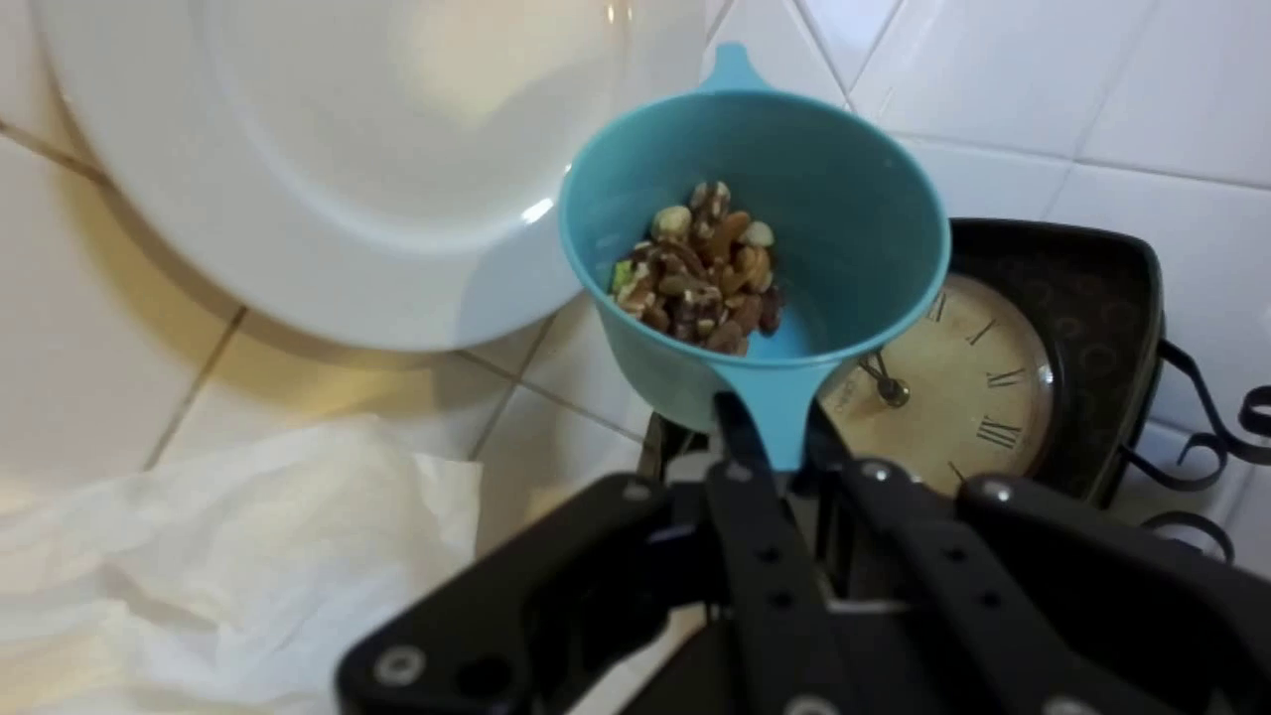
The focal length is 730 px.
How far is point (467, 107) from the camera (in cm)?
25.7
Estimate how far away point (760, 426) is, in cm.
15.1
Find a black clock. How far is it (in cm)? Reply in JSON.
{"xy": [953, 397], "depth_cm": 30.8}
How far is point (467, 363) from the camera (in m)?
0.30
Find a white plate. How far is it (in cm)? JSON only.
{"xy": [397, 288], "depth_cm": 24.8}
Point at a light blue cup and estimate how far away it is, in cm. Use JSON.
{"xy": [854, 198], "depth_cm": 20.7}
